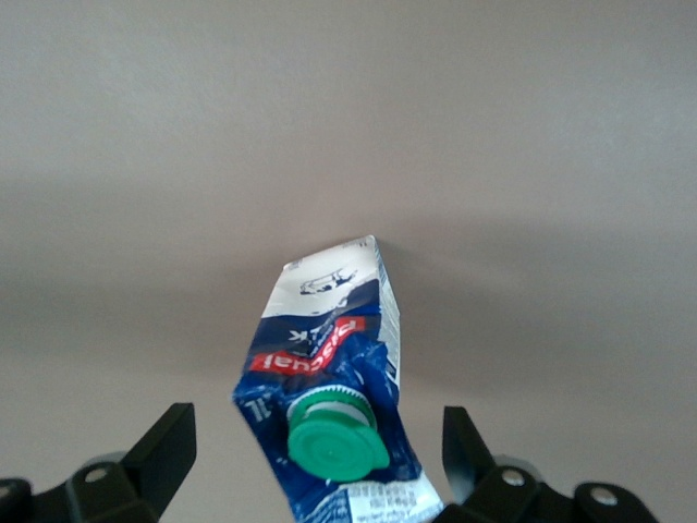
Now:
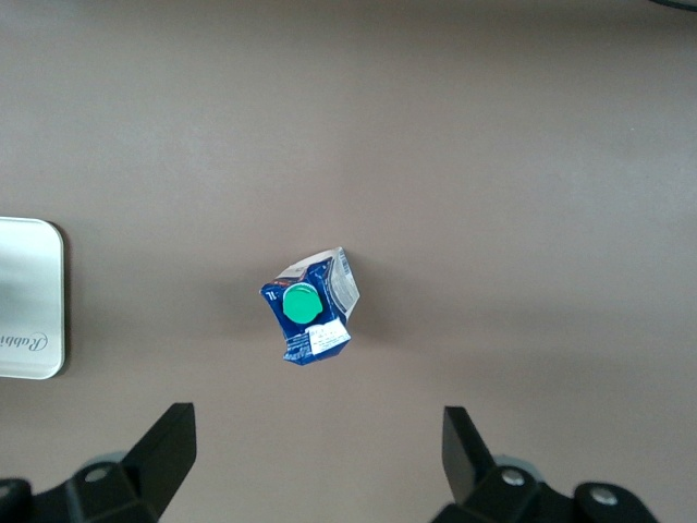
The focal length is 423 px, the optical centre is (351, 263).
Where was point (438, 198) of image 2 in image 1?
[545, 158]
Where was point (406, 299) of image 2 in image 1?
[475, 320]
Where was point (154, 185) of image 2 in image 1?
[44, 116]
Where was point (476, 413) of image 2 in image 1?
[560, 481]
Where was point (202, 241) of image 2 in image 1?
[137, 218]
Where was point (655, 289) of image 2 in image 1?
out of view
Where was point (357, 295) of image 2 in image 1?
[399, 315]
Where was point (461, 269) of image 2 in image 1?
[567, 277]
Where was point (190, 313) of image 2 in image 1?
[124, 332]
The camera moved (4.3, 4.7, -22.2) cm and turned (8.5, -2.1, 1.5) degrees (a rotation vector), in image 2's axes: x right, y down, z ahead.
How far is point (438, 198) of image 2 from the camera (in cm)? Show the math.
Match in image 1: (545, 158)
Lens distortion: small
With the camera's turn undone = (545, 158) rotated by (-8.5, 2.1, -1.5) degrees = (557, 216)
Disparity in x = 557 - 438 = 119 px
Pixels from centre = 557 - 351 = 206 px
Depth = (focal length · move right - pixels from centre · move ahead) / disparity = (423 · 4.3 - 206 · (-22.2)) / 119 = (1818.9 - (-4573.2)) / 119 = 6392.1 / 119 = 53.7 cm
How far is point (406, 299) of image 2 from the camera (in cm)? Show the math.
Match in image 1: (475, 320)
Lens distortion: small
With the camera's turn undone = (475, 320) rotated by (-8.5, 2.1, -1.5) degrees = (499, 383)
Disparity in x = 499 - 406 = 93 px
Pixels from centre = 499 - 351 = 148 px
Depth = (focal length · move right - pixels from centre · move ahead) / disparity = (423 · 4.3 - 148 · (-22.2)) / 93 = (1818.9 - (-3285.6)) / 93 = 5104.5 / 93 = 54.9 cm
